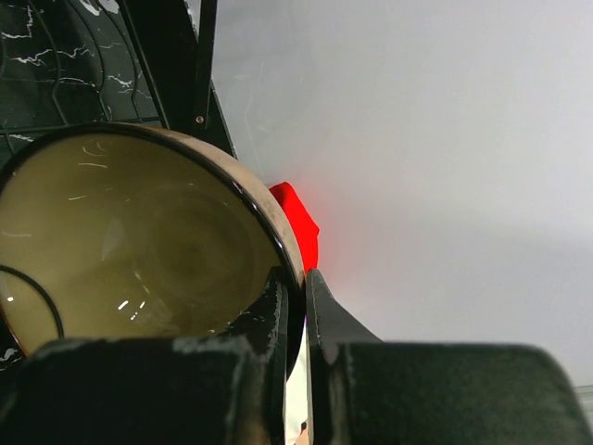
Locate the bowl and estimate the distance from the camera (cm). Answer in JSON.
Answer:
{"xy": [139, 250], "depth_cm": 17.7}

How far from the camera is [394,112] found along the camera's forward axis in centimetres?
44.9

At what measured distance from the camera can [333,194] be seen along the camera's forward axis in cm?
49.7

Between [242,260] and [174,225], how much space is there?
0.037 m

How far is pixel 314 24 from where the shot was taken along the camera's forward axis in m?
0.431

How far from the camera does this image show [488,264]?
0.494 metres

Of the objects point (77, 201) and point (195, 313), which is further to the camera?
point (195, 313)

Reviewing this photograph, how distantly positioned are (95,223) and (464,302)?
496 mm

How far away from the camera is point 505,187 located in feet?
1.499

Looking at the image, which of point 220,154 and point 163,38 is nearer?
point 220,154

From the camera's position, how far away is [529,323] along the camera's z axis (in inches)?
20.17

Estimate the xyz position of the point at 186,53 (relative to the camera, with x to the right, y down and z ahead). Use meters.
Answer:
(-0.083, -0.126, 0.263)

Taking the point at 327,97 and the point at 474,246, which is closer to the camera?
the point at 327,97

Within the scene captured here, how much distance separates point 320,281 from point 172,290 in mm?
95

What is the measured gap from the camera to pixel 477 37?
408 mm

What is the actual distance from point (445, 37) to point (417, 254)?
0.272 meters

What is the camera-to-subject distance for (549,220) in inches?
18.16

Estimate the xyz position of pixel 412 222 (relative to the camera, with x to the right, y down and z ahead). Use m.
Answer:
(0.152, -0.006, 0.491)
